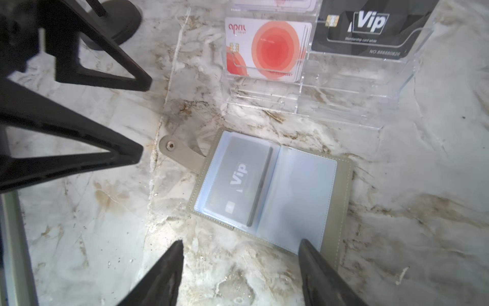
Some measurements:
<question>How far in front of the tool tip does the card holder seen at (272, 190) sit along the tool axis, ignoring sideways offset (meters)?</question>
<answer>0.085 m ahead.</answer>
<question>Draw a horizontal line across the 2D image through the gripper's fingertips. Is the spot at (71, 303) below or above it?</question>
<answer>The spot at (71, 303) appears below the gripper's fingertips in the 2D image.</answer>
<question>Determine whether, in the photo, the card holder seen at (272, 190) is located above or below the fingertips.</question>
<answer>The card holder seen at (272, 190) appears above the fingertips in the photo.</answer>
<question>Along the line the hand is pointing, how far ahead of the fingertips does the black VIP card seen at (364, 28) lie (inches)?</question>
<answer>5.2 in or so.</answer>
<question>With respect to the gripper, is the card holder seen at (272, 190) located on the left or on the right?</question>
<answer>I'm going with right.</answer>
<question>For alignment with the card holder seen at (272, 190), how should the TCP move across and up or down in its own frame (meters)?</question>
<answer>Aligning the claw with the card holder seen at (272, 190) in the gripper's own frame takes 0.033 m to the right and 0.028 m down.</answer>
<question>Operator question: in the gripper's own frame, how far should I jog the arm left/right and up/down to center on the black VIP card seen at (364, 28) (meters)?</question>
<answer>It's 0.116 m to the right and 0.113 m up in the gripper's frame.</answer>
